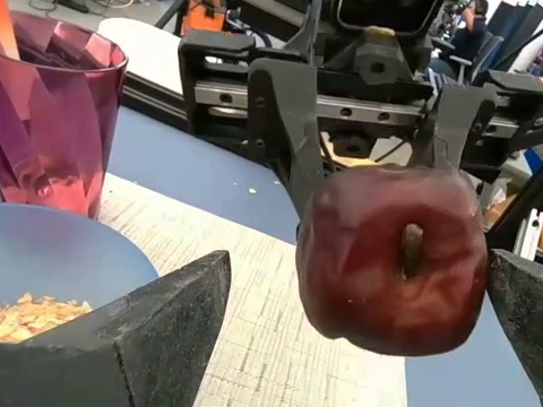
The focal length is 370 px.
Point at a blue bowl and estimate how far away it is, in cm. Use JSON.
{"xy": [40, 250], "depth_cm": 24.0}
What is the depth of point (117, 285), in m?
0.246
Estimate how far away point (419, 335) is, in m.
0.097
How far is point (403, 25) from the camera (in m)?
0.186
